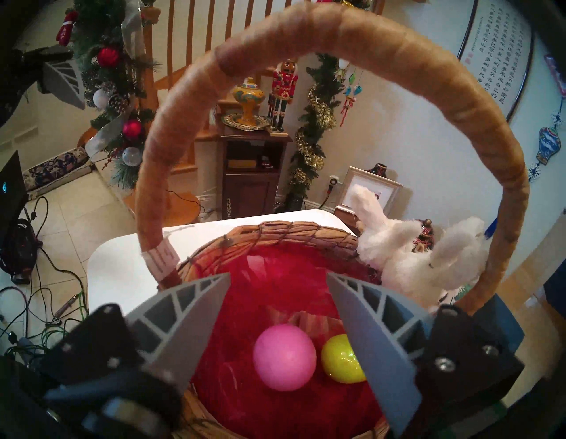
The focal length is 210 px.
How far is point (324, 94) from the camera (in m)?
0.980
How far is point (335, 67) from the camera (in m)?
0.872
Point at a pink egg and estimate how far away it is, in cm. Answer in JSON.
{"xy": [283, 351], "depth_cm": 11.6}
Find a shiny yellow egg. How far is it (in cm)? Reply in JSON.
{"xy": [341, 364], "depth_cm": 13.2}
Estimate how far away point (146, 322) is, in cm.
6.9
